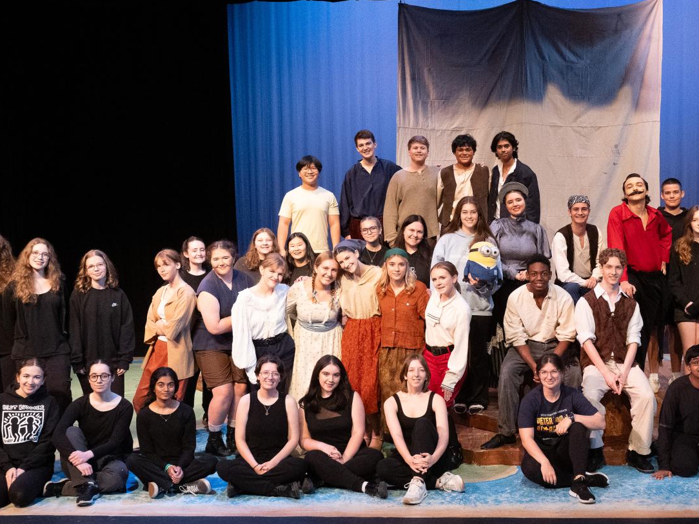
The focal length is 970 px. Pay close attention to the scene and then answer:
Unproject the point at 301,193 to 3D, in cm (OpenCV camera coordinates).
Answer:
(-31, -45, 651)

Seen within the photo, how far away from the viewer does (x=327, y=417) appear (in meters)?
4.92

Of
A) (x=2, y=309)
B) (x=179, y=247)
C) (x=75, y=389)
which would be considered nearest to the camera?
(x=2, y=309)

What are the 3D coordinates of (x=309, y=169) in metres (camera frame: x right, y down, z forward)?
(-0.26, -0.61, 6.43)

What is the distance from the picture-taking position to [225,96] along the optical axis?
8.85 meters

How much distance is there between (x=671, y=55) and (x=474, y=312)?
378 cm

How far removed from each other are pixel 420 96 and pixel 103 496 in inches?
157

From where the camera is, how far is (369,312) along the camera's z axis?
530 cm

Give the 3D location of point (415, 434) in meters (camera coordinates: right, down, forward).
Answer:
(0.33, 0.86, 4.82)

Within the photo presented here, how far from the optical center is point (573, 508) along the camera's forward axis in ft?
14.4

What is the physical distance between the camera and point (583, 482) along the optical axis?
456cm

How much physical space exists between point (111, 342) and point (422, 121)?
3.13m

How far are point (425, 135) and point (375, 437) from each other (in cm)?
294

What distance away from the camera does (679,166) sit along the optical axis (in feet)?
27.3

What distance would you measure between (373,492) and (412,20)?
4.12 meters

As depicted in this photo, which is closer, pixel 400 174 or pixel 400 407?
pixel 400 407

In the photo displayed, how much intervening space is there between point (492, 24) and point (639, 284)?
2498 mm

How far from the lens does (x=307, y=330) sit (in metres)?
5.31

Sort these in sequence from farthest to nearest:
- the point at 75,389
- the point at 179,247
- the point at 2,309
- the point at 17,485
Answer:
the point at 179,247 → the point at 75,389 → the point at 2,309 → the point at 17,485

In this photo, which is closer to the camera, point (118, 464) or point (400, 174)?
point (118, 464)

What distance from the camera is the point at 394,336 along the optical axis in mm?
5194

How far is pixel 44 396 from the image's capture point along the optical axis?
16.5 ft
